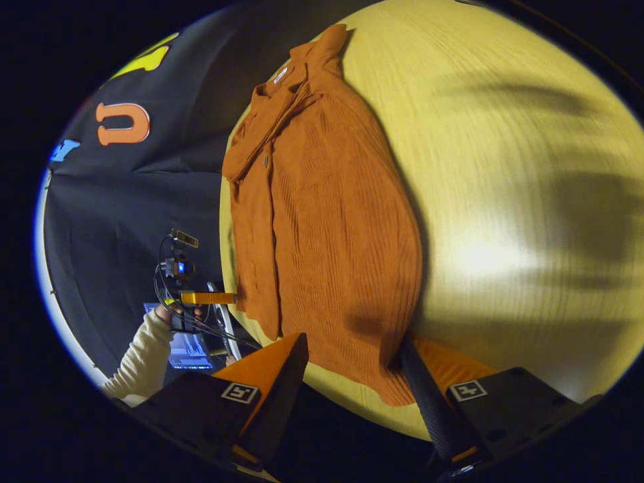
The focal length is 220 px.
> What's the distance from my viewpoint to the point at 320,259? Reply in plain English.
The distance from the camera to the point at 320,259 is 19.8 cm.
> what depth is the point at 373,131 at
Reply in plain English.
The picture puts the point at 373,131 at a depth of 14.2 cm.
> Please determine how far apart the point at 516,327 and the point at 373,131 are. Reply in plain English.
The point at 516,327 and the point at 373,131 sit about 17.7 cm from each other.
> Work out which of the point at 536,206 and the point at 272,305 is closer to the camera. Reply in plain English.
Of the point at 536,206 and the point at 272,305, nearest the camera position is the point at 536,206.
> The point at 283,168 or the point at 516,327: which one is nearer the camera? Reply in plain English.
From the camera's viewpoint, the closer of the point at 283,168 and the point at 516,327 is the point at 516,327.
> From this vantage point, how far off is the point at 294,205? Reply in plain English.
The range from the camera to the point at 294,205 is 23.1 cm.
